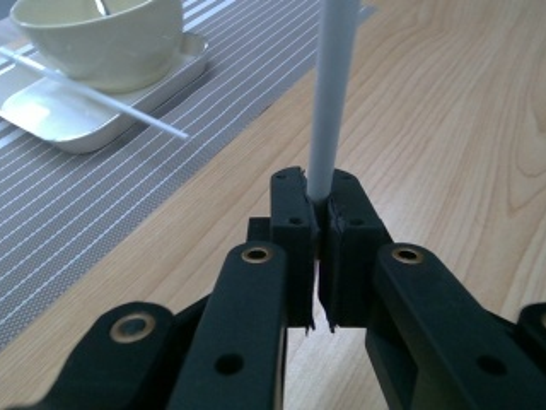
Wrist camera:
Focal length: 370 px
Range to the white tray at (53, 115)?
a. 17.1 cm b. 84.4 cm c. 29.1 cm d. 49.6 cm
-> c.
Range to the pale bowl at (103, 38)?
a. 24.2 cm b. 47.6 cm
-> a.
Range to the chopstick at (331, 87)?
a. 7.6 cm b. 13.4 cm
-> a.
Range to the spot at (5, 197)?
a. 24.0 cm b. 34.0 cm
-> a.
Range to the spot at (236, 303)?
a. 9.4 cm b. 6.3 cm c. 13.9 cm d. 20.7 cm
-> b.
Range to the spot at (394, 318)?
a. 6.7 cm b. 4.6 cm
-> a.
